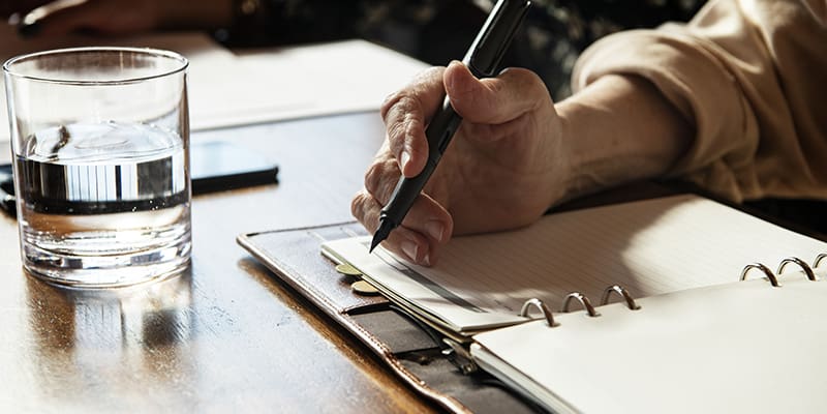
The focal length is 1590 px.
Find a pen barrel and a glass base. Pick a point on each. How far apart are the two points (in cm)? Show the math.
Pen barrel: pixel (434, 154), depth ≈ 72.7 cm
Glass base: pixel (105, 266), depth ≈ 70.6 cm
Offset in the image plane ≈ 15.4 cm
Depth offset = 72.7 - 70.6 = 2.1 cm
Distance = sqrt(offset in the image plane^2 + depth offset^2) = sqrt(15.4^2 + 2.1^2) = 15.5 cm
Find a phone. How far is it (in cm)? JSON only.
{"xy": [227, 167], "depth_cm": 86.7}
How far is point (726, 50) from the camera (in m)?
0.94
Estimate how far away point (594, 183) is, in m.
0.85
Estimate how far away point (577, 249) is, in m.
0.74
